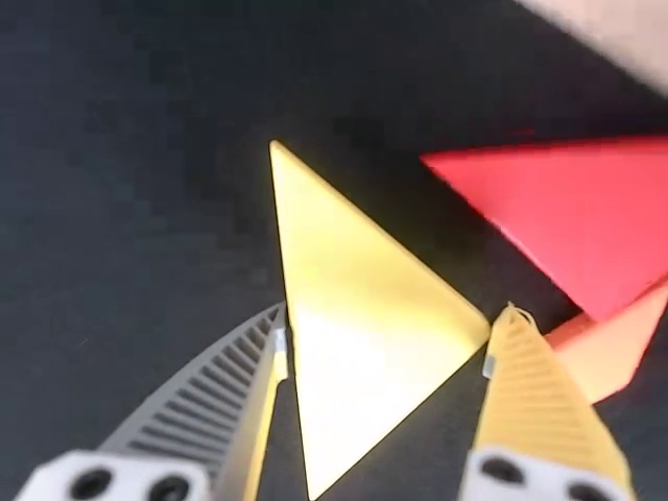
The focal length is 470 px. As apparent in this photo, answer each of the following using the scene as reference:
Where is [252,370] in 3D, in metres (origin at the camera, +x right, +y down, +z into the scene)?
(-0.015, 0.026, 0.100)

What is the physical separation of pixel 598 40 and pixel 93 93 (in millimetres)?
114

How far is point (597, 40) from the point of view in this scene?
105mm

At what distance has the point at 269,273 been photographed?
132 mm

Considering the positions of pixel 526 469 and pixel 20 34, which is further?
pixel 20 34

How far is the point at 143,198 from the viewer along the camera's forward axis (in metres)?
0.121

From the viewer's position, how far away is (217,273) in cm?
13.2

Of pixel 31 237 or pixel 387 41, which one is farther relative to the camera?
pixel 31 237

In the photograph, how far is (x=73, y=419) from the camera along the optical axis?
6.16 inches

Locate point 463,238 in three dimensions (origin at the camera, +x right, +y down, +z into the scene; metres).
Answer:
(0.038, -0.002, 0.129)

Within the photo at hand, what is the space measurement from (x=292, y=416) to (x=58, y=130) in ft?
0.354

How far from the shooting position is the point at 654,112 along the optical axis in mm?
115

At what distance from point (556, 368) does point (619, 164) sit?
0.055m

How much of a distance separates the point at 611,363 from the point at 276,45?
0.429ft

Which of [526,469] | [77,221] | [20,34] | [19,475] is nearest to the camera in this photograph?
[526,469]

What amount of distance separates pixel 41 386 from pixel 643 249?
0.181 metres

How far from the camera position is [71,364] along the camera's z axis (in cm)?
14.6

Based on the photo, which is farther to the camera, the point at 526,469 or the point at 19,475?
the point at 19,475

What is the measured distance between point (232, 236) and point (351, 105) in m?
0.046

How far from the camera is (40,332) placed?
5.53 inches

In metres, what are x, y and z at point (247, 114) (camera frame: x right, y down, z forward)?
(-0.018, -0.031, 0.112)

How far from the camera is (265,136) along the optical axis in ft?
0.375

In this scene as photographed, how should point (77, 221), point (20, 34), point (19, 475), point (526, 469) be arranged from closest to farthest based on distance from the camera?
point (526, 469), point (20, 34), point (77, 221), point (19, 475)
